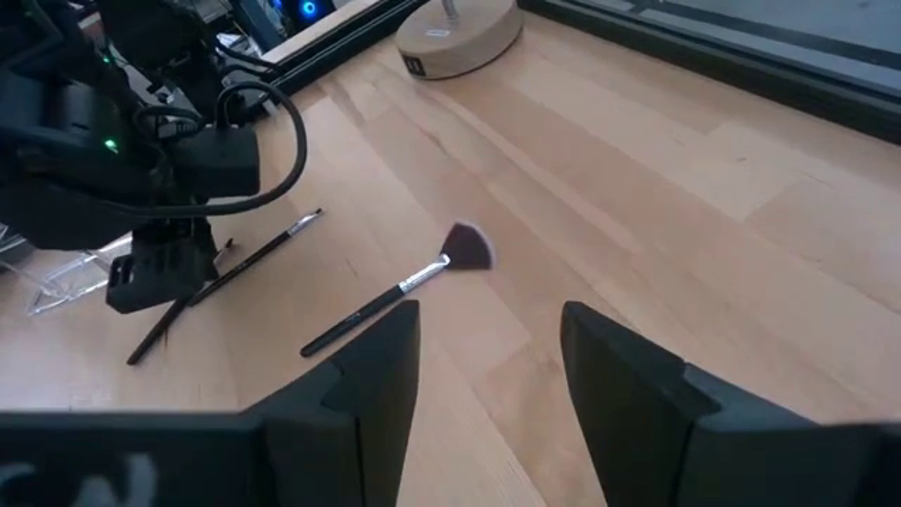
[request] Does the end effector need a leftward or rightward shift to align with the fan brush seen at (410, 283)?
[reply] Left
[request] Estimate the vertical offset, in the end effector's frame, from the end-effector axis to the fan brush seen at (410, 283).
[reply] Down: 7.7 cm
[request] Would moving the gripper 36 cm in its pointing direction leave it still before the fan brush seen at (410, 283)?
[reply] No
